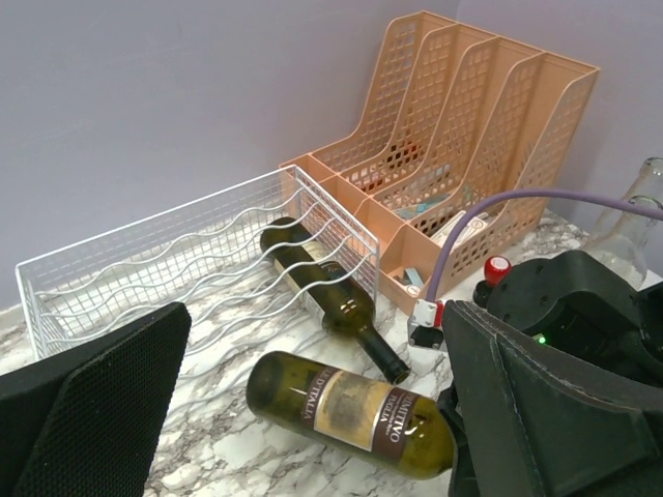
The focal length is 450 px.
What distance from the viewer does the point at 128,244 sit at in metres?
0.70

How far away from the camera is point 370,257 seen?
0.57 m

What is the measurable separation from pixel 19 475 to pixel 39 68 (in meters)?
0.58

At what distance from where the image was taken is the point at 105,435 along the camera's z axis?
95mm

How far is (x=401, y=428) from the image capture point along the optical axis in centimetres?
39.4

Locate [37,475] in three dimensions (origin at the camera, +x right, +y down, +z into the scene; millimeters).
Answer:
(-48, 37, 73)

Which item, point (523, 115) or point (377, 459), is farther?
point (523, 115)

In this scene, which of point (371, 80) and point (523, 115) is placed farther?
point (371, 80)

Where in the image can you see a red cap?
(497,271)

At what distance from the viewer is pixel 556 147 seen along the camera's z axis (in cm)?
64.5

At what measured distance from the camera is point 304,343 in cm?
60.5

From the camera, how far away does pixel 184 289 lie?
67.8cm

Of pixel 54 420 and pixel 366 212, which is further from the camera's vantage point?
pixel 366 212

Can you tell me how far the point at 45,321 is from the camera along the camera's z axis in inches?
22.26

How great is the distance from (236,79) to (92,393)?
64.3 centimetres

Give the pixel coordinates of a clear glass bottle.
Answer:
[636,216]

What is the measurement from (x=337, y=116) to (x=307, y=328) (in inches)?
15.80

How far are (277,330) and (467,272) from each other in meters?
0.30

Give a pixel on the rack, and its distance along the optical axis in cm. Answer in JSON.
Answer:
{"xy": [455, 135], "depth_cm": 75.0}

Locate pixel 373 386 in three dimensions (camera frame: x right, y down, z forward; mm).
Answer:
(41, 134, 431)
